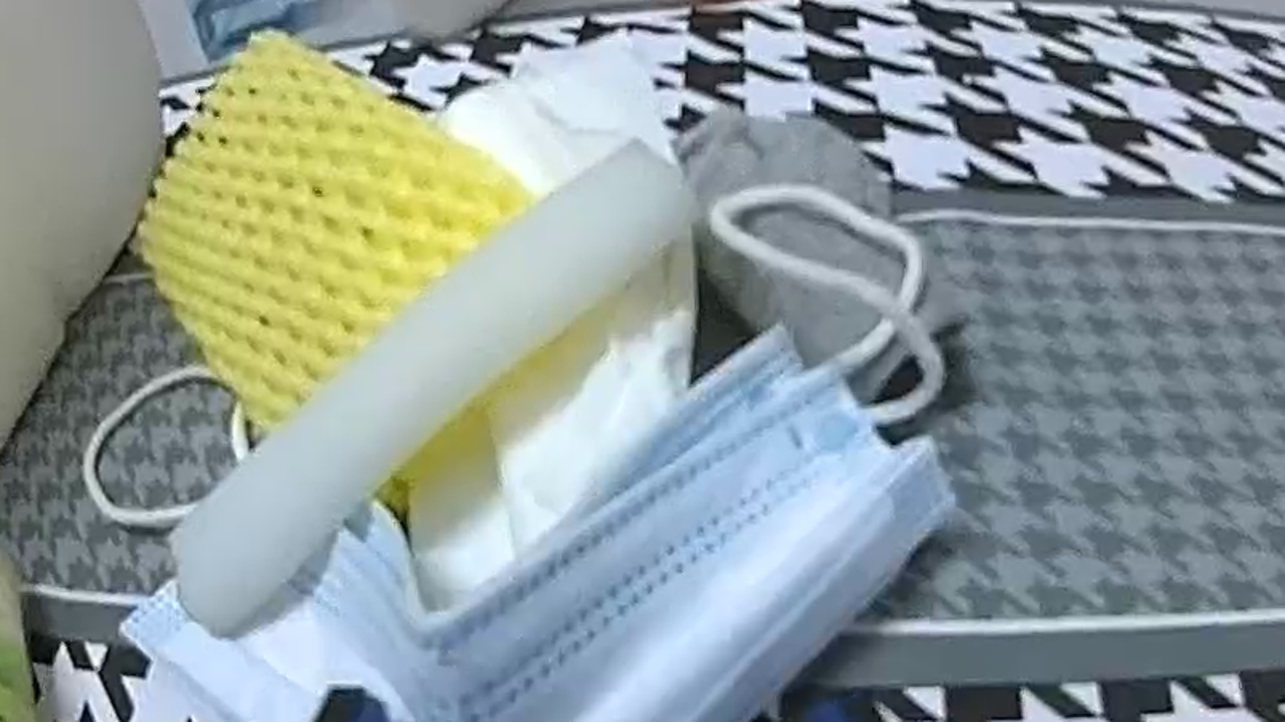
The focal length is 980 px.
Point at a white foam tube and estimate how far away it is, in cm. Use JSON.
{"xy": [592, 232], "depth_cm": 15.6}
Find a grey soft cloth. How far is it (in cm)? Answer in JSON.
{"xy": [725, 152], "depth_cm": 18.3}
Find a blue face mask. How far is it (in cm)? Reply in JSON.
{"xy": [557, 701], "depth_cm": 11.6}
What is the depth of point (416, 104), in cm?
28.6
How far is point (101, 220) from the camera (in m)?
0.244
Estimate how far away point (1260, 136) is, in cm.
21.6
